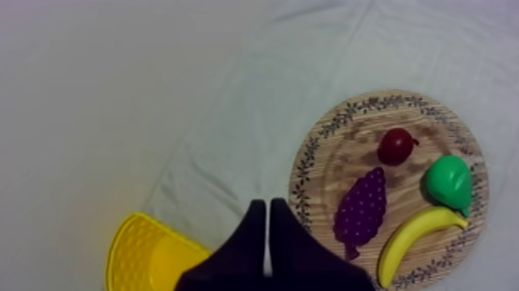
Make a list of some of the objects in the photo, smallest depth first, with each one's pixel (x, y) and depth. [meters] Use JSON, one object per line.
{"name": "green toy fruit", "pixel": [448, 180], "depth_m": 0.348}
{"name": "yellow toy banana", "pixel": [432, 218], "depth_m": 0.365}
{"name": "purple toy grapes", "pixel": [360, 213], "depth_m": 0.392}
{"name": "red toy cherry", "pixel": [397, 144], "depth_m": 0.404}
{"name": "round wooden plate", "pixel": [339, 150], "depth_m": 0.477}
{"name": "yellow plastic basket", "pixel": [144, 255], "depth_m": 0.537}

